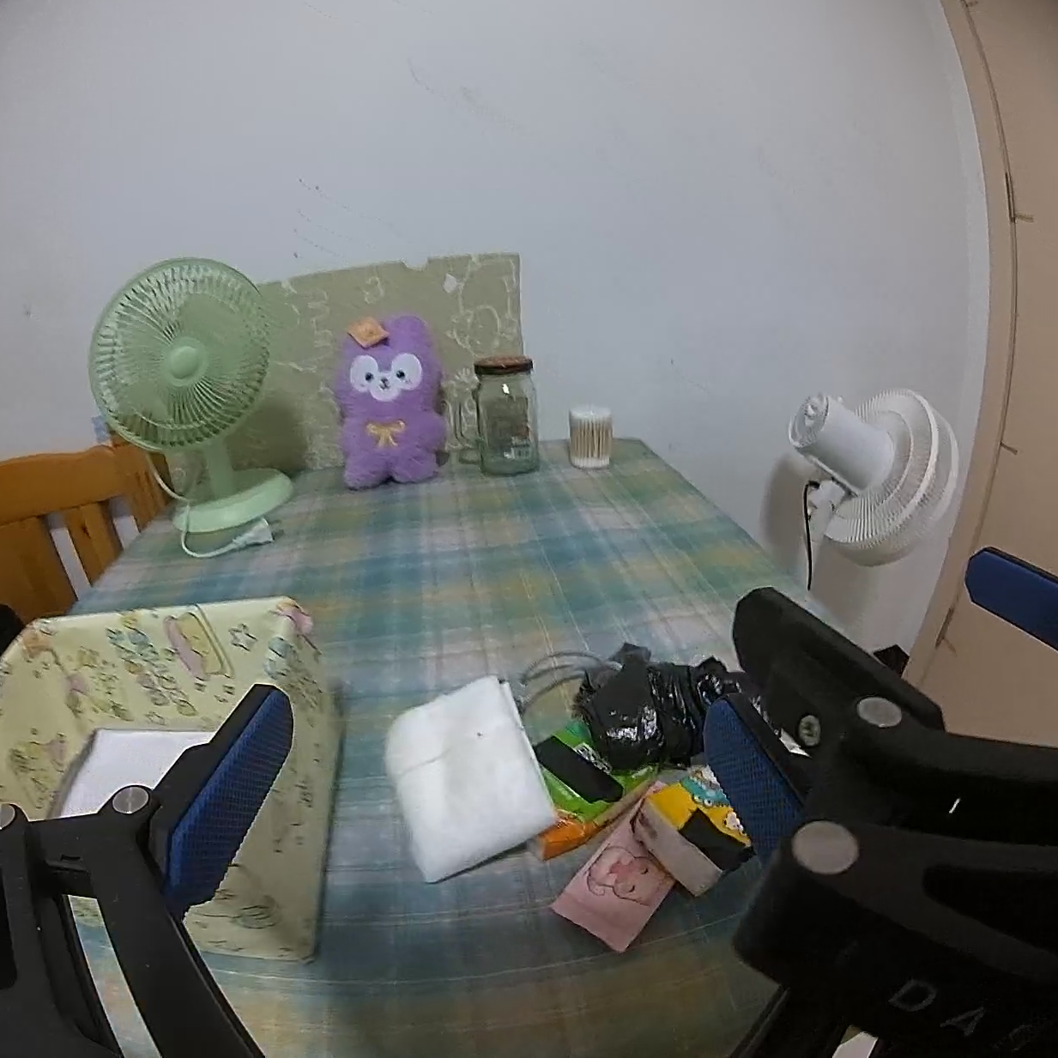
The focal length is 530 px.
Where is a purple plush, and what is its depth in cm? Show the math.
Location: (386, 385)
Opposite edges: (340, 406), (438, 394)
Size in the image = √((438 − 340)² + (406 − 394)²) = 99 px
Real size ≈ 12.7 cm
Distance = focal length × real size ÷ size in the image = 530 × 12.7 ÷ 99 = 68.0 cm
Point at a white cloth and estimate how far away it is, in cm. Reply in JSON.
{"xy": [462, 769], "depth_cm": 22.7}
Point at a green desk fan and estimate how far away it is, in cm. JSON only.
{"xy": [181, 343], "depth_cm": 45.0}
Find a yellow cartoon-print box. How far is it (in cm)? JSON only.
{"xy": [148, 668], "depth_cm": 25.3}
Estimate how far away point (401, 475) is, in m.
0.654
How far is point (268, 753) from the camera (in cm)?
9.7
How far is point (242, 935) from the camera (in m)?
0.145
